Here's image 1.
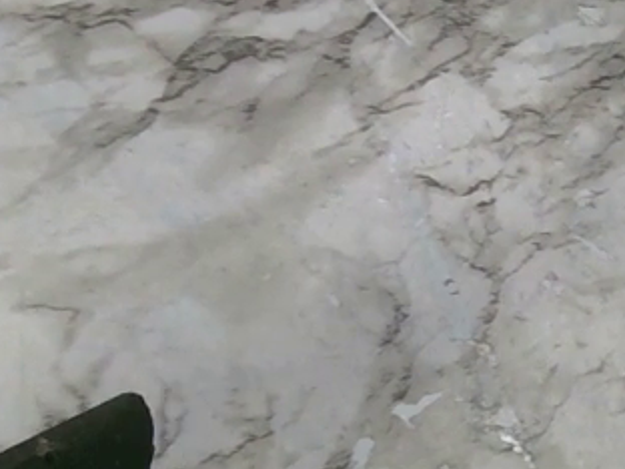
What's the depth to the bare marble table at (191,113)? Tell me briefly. It's 28.6 centimeters away.
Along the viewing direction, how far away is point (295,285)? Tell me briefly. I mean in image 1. Around 28.5 centimeters.
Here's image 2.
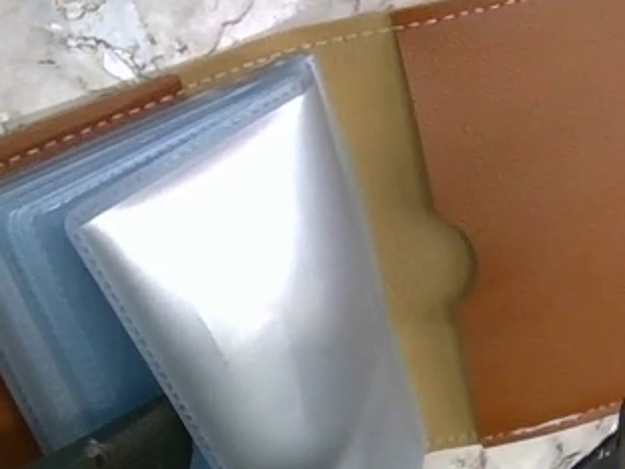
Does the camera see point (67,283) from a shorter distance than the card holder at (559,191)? yes
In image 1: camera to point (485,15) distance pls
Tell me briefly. Roughly 30.8 centimeters.
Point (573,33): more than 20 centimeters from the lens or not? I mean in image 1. yes
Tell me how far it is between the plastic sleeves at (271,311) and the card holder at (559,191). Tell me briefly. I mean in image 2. I get 7.0 centimeters.
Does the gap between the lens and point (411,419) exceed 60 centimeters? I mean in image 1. no
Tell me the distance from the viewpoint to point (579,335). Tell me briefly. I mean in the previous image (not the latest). Its depth is about 30.0 centimeters.
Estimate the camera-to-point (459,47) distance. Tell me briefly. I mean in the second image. The camera is 16.8 centimeters from point (459,47).
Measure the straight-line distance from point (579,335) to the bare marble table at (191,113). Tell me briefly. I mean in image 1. It's about 15.2 centimeters.
